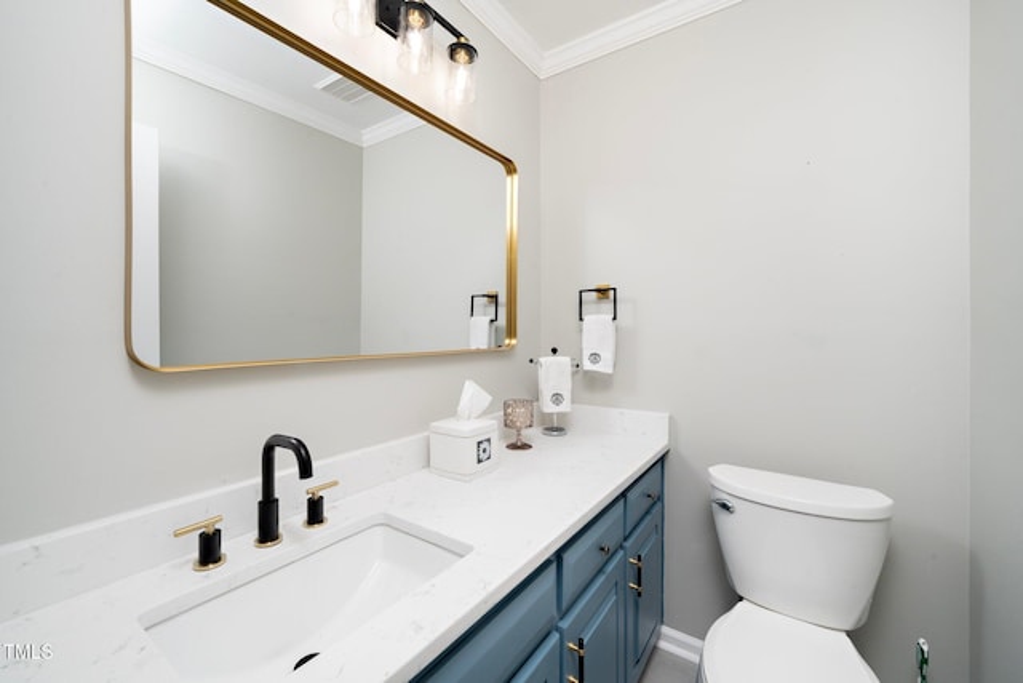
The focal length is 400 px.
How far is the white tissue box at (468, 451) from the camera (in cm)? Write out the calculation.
Edge pixels: (428, 447), (498, 447)
Actual span ≈ 20.4 cm
Span in the image = 498 - 428 = 70 px
Depth = focal length * actual span / span in the image = 400 * 20.4 / 70 = 116.6 cm
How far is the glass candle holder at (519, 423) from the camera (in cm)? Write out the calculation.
Edge pixels: (518, 398), (518, 450)
Actual span ≈ 18.8 cm
Span in the image = 450 - 398 = 52 px
Depth = focal length * actual span / span in the image = 400 * 18.8 / 52 = 144.6 cm
